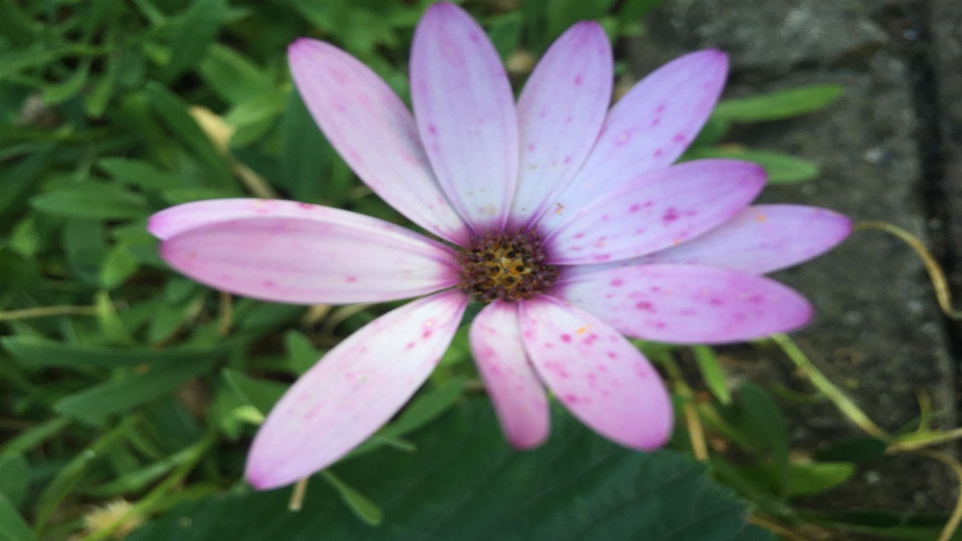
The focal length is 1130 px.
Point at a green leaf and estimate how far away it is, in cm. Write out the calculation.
Position in the image: (490, 492)
Endpoints: (129, 540), (730, 492)
Span in pixels = √((730 - 129)² + (540 - 492)²) = 603 px
Physical span ≈ 7.3 cm
Depth = focal length · physical span / span in pixels = 1130 · 7.3 / 603 = 13.7 cm
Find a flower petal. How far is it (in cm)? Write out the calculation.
Position in the image: (305, 254)
Endpoints: (152, 222), (458, 269)
Span in pixels = √((458 - 152)² + (269 - 222)²) = 310 px
Physical span ≈ 2.8 cm
Depth = focal length · physical span / span in pixels = 1130 · 2.8 / 310 = 10.2 cm
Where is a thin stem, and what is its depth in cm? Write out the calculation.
Position in the image: (827, 387)
Endpoints: (773, 334), (886, 439)
Span in pixels = √((886 - 773)² + (439 - 334)²) = 154 px
Physical span ≈ 2.1 cm
Depth = focal length · physical span / span in pixels = 1130 · 2.1 / 154 = 15.4 cm
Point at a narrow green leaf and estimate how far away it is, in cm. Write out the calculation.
Position in the image: (129, 391)
Endpoints: (58, 412), (212, 364)
Span in pixels = √((212 - 58)² + (412 - 364)²) = 161 px
Physical span ≈ 2.1 cm
Depth = focal length · physical span / span in pixels = 1130 · 2.1 / 161 = 14.7 cm
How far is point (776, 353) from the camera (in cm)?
16.2
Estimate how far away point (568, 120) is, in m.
0.11
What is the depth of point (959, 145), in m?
0.15
